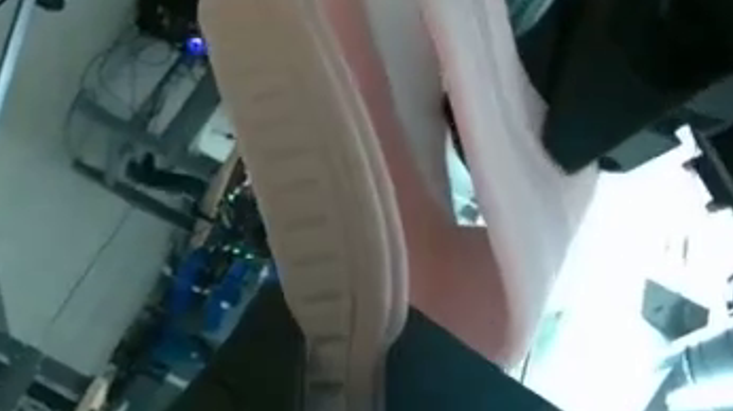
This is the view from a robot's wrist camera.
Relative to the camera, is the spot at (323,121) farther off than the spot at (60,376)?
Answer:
no
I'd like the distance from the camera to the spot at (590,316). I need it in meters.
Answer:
3.76
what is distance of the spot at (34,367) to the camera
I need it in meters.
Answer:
2.81
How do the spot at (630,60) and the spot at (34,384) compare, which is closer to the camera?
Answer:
spot at (630,60)
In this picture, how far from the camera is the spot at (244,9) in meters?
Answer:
0.09
